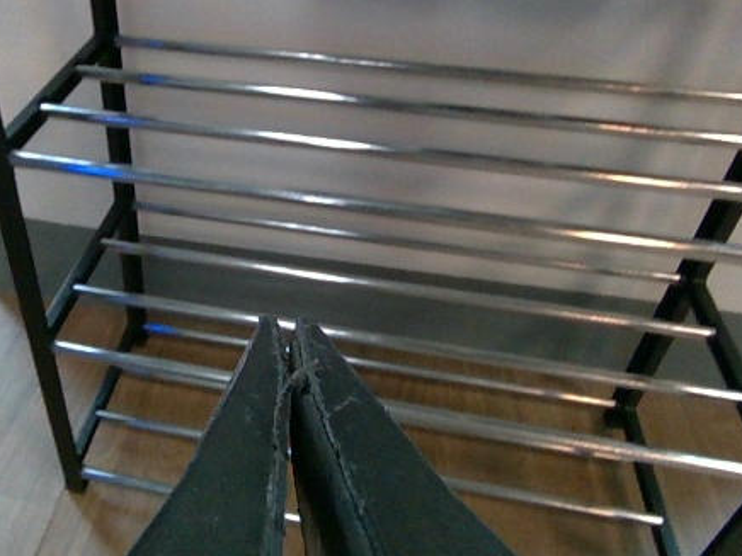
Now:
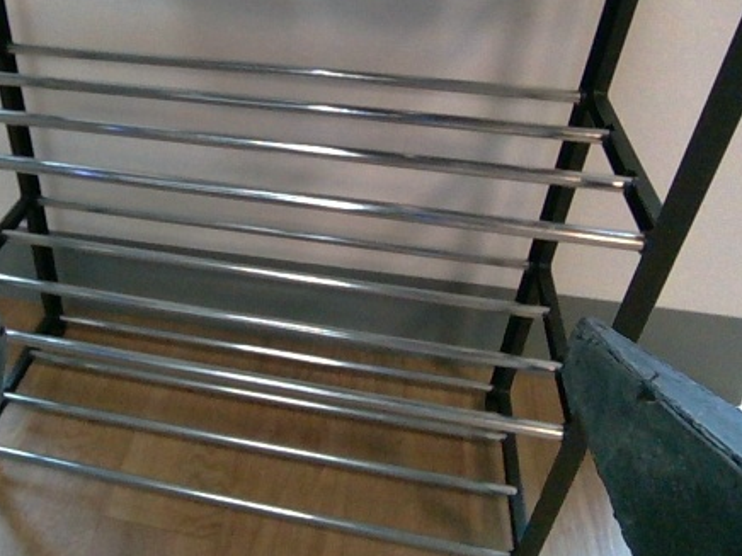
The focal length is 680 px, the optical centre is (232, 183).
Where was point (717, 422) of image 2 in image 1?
on the gripper
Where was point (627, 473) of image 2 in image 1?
on the gripper
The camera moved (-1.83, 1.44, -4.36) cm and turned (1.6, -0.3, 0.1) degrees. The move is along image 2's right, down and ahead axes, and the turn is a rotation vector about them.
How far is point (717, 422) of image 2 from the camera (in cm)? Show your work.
Match in image 1: it moves with the camera, so can't triangulate
Depth by eye ≈ 7.5 cm
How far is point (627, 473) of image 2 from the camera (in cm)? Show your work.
Match in image 1: it moves with the camera, so can't triangulate
Depth by eye ≈ 8.5 cm
